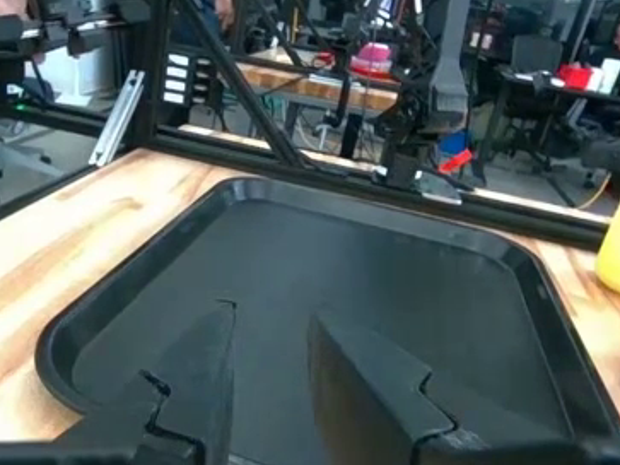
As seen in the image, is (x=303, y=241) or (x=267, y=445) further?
(x=303, y=241)

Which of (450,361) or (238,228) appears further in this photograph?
(238,228)

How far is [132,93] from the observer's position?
0.744 m

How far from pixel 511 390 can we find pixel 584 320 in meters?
0.181

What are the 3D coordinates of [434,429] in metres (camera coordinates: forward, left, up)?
(0.064, -0.014, -0.022)

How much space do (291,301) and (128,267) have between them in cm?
13.8

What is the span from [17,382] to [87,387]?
0.136 feet

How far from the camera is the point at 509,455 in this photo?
2.01 inches

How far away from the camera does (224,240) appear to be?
55.5 cm

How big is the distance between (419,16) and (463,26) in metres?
0.059

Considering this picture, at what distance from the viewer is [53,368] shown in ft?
0.985

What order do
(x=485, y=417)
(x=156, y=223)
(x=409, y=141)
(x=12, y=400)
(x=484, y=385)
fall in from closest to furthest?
(x=485, y=417)
(x=12, y=400)
(x=484, y=385)
(x=156, y=223)
(x=409, y=141)

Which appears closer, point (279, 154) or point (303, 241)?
point (303, 241)

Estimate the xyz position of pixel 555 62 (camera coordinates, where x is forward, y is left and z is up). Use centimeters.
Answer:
(389.7, -158.6, 111.1)

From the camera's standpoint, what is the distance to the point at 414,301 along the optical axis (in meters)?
0.516

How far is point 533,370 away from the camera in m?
0.450

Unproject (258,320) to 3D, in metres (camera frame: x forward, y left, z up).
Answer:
(0.432, 0.041, -0.068)

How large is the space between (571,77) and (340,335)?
4.112 meters

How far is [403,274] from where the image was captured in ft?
1.864

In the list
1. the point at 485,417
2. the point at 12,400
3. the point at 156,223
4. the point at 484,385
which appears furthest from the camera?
the point at 156,223

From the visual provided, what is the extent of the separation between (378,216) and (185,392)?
0.626 metres

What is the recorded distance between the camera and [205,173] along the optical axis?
74.2 cm

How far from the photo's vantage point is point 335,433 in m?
0.091
